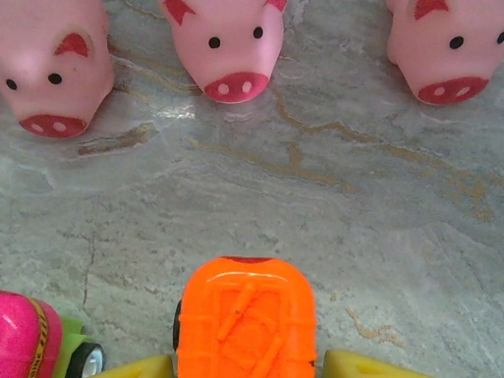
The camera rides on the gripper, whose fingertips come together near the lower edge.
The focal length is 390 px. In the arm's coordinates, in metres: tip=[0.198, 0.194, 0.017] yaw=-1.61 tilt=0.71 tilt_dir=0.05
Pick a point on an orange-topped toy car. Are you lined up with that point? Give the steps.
Orange-topped toy car: at (247, 353)
Spot straight below the gripper: (249, 371)
Gap right in the image ~ 0.002 m
Gap up in the image ~ 0.006 m
Image right, in the arm's axes = (cos(yaw), sin(yaw)) = (cos(-1.61), sin(-1.61)) = (-0.039, -0.999)
Image up, in the arm's axes = (-sin(yaw), cos(yaw)) = (0.999, -0.039)
Move = gap right * image right + gap up * image up = 0.002 * (-0.039, -0.999) + 0.006 * (0.999, -0.039) = (0.006, -0.002) m
Goal = tip + move = (0.198, 0.194) + (0.006, -0.002) = (0.204, 0.192) m
Length of the move = sqrt(0.006**2 + (-0.002)**2) = 0.006 m
Lined up (within 0.02 m)? 0.006 < 0.02, so yes
